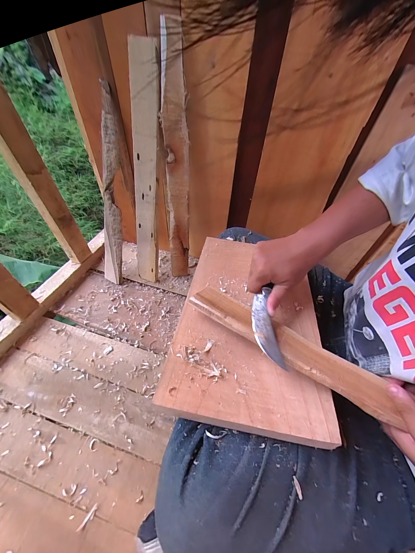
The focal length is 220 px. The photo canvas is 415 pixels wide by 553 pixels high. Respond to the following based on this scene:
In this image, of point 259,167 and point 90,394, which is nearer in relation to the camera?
point 90,394

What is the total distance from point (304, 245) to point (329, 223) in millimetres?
55

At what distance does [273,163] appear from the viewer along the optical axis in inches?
18.86

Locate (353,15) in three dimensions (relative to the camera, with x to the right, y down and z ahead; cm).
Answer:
(20.8, -37.3, 31.1)

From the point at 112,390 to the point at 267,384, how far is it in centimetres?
35.0

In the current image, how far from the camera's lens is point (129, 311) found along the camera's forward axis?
58.3 cm

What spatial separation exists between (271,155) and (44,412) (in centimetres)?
69.4

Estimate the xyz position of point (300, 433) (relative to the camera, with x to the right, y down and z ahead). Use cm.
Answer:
(9.9, 16.7, 23.2)

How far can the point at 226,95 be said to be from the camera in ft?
1.369

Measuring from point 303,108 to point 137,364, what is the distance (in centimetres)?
61.5

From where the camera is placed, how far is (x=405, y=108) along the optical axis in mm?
364

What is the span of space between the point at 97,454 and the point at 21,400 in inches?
7.60

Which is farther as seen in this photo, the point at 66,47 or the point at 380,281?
the point at 66,47

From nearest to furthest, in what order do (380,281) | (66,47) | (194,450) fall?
(194,450) → (380,281) → (66,47)

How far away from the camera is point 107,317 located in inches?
22.42

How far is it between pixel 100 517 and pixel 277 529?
30.8 cm

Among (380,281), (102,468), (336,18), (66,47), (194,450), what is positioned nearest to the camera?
(194,450)

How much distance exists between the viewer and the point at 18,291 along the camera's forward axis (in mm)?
477

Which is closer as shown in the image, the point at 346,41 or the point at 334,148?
the point at 346,41

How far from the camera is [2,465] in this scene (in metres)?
0.369

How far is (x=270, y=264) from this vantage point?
31.4 cm

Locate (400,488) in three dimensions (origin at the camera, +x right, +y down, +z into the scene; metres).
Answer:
(0.228, 0.250, 0.257)

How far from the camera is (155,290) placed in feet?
2.087
